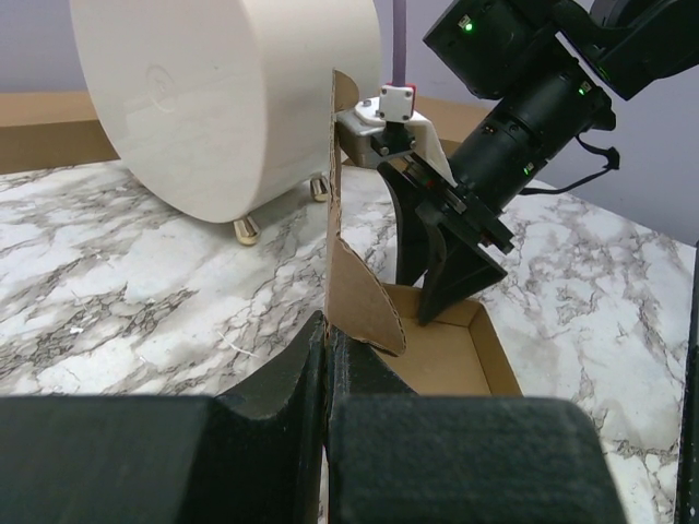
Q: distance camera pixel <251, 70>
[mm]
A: 292
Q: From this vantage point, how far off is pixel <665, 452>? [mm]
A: 322
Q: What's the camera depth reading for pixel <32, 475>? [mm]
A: 30
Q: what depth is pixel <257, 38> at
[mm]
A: 280
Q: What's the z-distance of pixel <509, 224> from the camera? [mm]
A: 559
